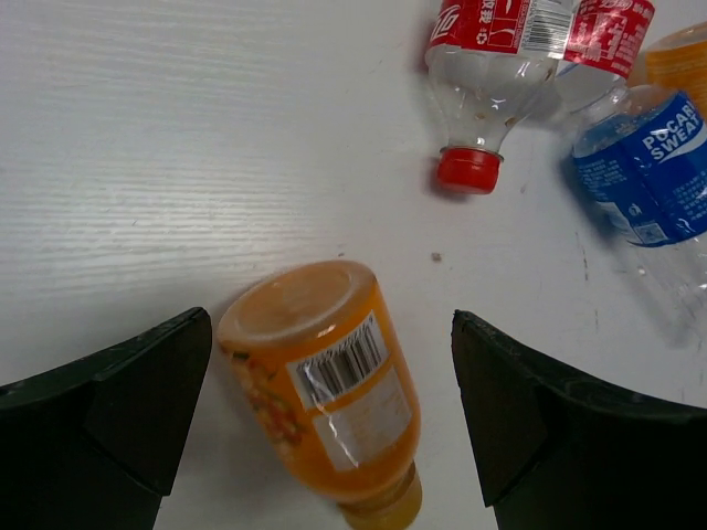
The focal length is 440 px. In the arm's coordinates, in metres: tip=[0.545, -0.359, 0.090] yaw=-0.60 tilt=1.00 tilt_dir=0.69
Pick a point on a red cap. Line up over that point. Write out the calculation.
Red cap: at (470, 171)
Where the gripper would land: (329, 317)
Error right in the image ≈ 0.085 m
Error up in the image ≈ 0.069 m
Image right, in the arm's axes = (cos(yaw), sin(yaw)) = (cos(-0.60), sin(-0.60)) = (0.825, -0.565)
Image up, in the arm's axes = (-sin(yaw), cos(yaw)) = (0.565, 0.825)
Move = error right × image right + error up × image up = 0.085 × (0.825, -0.565) + 0.069 × (0.565, 0.825) = (0.109, 0.009) m
New position = tip + move = (0.545, -0.359) + (0.109, 0.009) = (0.654, -0.350) m
Distance to move = √(0.109² + 0.009²) = 0.109 m
Already lined up (within 0.02 m)? 0.109 ≥ 0.02, so no
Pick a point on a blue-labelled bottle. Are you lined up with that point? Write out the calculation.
Blue-labelled bottle: at (646, 166)
Where the gripper would land: (329, 317)
Error right in the image ≈ 0.180 m
Error up in the image ≈ 0.076 m
Image right, in the arm's axes = (cos(yaw), sin(yaw)) = (cos(-0.60), sin(-0.60)) = (0.825, -0.565)
Image up, in the arm's axes = (-sin(yaw), cos(yaw)) = (0.565, 0.825)
Move = error right × image right + error up × image up = 0.180 × (0.825, -0.565) + 0.076 × (0.565, 0.825) = (0.191, -0.039) m
New position = tip + move = (0.545, -0.359) + (0.191, -0.039) = (0.736, -0.398) m
Distance to move = √(0.191² + (-0.039)²) = 0.195 m
Lined up (within 0.02 m)? 0.195 ≥ 0.02, so no
